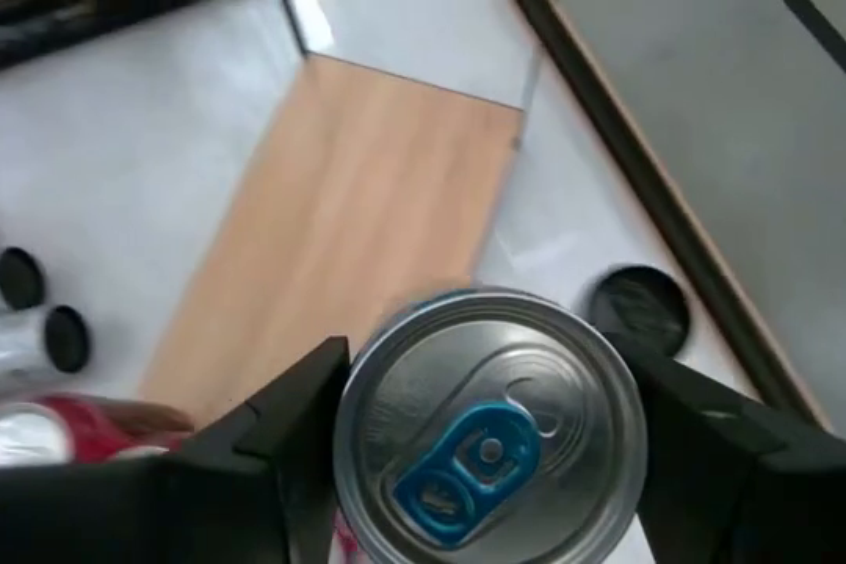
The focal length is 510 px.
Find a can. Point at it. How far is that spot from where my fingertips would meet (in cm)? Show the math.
Where the fingertips would meet: at (481, 369), depth ≈ 10.9 cm
Can: at (492, 441), depth ≈ 8.1 cm
Ahead = object depth - fingertip depth = 8.1 - 10.9 = -2.8 cm
Right of the fingertips ≈ -0.1 cm
Down from the fingertips ≈ 0.7 cm
Straight-line distance = √(ahead² + right² + down²) = √((-2.8)² + (-0.1)² + 0.7²) = 2.9 cm
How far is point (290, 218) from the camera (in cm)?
39.8
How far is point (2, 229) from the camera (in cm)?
45.2
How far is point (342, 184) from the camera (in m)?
0.406
